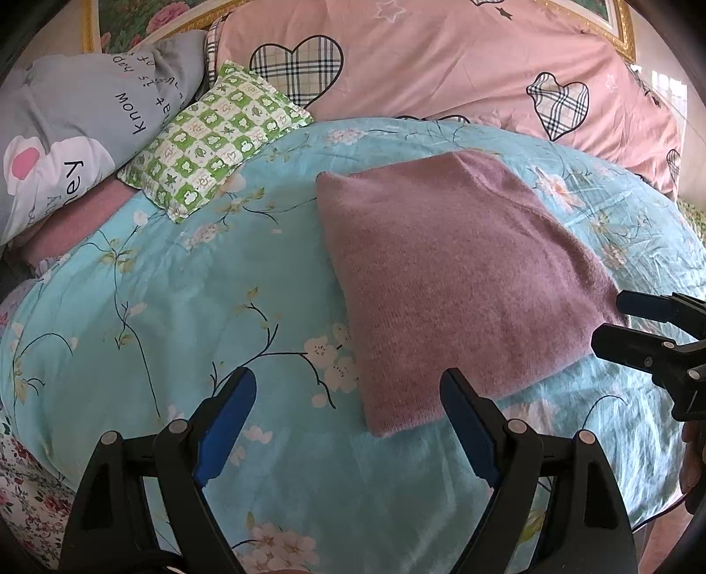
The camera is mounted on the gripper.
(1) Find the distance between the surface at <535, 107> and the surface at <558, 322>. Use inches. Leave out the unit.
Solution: 22.8
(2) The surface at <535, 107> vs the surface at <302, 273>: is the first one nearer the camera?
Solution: no
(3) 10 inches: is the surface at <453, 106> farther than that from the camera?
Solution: yes
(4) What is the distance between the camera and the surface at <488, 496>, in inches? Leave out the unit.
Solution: 4.7
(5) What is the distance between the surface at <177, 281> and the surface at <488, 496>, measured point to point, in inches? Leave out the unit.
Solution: 13.8
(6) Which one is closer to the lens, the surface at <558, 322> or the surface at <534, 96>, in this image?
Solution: surface at <558, 322>
